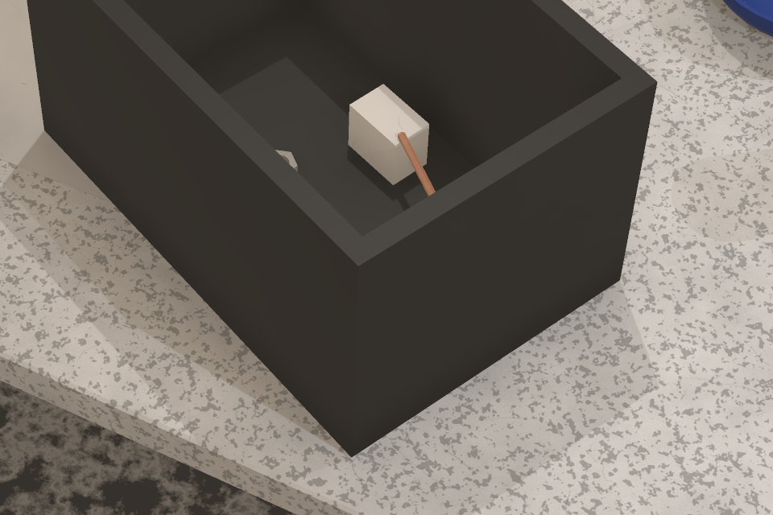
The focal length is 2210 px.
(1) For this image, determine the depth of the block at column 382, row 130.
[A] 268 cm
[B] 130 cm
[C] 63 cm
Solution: B
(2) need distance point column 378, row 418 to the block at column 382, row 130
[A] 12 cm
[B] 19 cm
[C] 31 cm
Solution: B
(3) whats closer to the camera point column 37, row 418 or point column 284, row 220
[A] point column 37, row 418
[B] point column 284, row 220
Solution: B
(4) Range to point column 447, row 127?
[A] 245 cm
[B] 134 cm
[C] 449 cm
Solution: B
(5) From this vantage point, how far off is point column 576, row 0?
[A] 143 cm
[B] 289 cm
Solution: A
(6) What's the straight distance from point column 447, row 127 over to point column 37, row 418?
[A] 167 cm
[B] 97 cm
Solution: B
